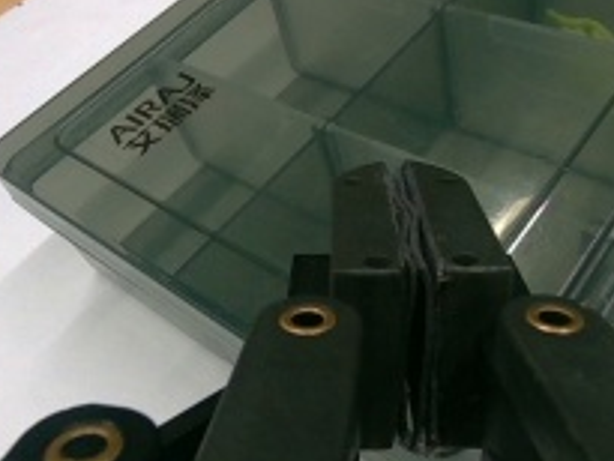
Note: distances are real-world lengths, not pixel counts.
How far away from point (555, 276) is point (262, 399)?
50 mm

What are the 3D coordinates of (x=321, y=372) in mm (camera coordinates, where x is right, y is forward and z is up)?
(2, 68, -15)

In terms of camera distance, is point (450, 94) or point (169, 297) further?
point (450, 94)

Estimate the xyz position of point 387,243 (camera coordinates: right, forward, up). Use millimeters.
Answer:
(11, 90, -2)

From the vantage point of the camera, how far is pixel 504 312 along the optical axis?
7.8 centimetres

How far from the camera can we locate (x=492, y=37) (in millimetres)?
158

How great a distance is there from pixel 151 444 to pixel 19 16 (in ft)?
0.975

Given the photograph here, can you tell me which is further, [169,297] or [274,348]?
[169,297]

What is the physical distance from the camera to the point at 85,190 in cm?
14.9

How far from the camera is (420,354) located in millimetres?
88

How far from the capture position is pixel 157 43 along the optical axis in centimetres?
18.4

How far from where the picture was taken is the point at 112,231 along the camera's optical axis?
13.8 centimetres

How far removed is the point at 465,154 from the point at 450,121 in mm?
12

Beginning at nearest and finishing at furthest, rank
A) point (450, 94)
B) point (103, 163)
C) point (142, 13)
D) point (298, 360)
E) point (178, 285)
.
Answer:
point (298, 360)
point (178, 285)
point (103, 163)
point (450, 94)
point (142, 13)

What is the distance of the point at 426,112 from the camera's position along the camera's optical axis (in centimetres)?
18.0

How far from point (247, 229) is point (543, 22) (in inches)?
5.04

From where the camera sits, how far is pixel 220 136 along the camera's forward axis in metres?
0.155

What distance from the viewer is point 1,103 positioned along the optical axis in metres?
0.268

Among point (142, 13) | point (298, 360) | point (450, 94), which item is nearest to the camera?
point (298, 360)

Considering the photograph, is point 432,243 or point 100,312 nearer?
point 432,243

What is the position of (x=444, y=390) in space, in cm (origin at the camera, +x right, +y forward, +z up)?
(1.9, 8.6, -2.2)

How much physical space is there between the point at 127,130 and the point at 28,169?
0.081 ft

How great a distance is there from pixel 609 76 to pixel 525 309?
3.52 inches
